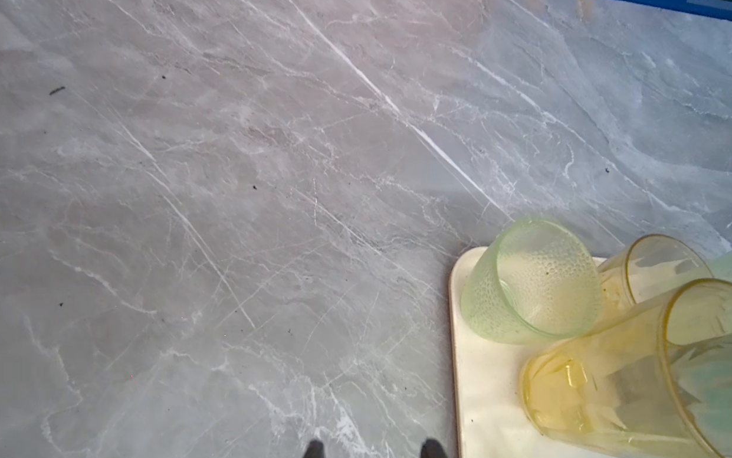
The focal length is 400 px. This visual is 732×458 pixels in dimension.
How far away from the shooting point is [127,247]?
0.288 meters

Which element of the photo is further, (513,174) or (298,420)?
(513,174)

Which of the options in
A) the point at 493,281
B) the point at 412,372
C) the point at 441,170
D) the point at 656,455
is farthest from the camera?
the point at 441,170

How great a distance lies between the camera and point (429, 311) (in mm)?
309

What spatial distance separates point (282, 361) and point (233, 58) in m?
0.260

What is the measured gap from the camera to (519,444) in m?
0.278

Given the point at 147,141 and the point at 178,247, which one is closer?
the point at 178,247

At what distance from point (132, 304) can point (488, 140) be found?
1.077 ft

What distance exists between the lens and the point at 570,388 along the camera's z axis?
9.12 inches

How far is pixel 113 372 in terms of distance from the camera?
0.256 metres

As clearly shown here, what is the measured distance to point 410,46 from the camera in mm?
421

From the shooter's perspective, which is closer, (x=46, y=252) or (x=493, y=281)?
(x=493, y=281)

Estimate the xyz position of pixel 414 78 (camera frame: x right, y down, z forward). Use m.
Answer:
(0.049, -0.142, 0.404)

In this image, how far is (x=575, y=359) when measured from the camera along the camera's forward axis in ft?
0.754

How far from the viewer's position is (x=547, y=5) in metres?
0.496

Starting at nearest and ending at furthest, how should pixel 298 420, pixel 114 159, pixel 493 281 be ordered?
pixel 493 281 → pixel 298 420 → pixel 114 159

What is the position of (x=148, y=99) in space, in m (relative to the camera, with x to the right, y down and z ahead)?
(-0.182, -0.101, 0.340)

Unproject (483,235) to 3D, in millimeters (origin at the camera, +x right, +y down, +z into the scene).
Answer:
(103, 6, 345)

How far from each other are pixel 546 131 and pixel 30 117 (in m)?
0.455

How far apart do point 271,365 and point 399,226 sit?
0.142 metres

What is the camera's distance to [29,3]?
356 millimetres

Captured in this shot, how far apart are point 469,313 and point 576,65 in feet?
1.103

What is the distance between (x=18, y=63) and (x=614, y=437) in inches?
19.22
